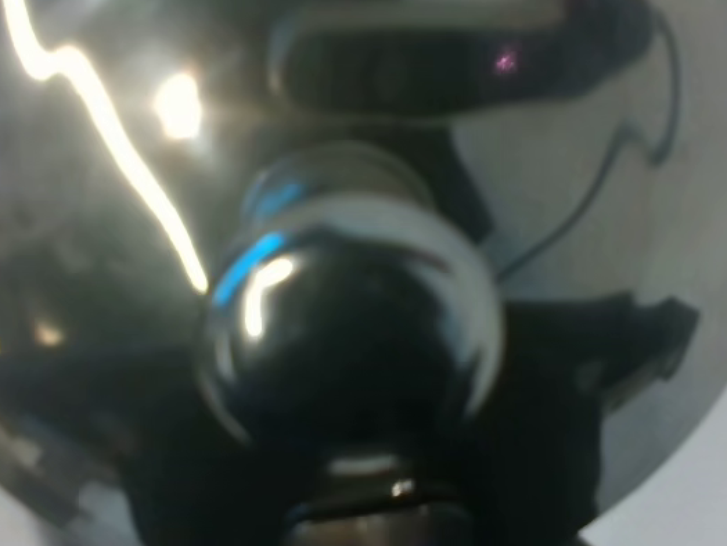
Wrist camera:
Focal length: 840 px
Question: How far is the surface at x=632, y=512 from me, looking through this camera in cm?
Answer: 28.8

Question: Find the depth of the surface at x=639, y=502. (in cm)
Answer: 28.7

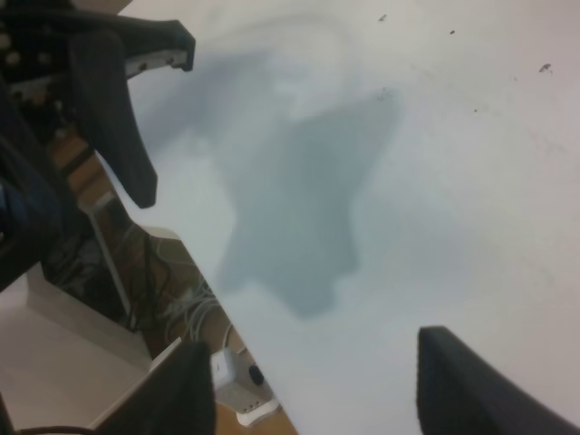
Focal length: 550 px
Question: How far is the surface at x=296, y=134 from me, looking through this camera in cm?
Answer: 38.5

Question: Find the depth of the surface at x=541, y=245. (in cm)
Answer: 25.8

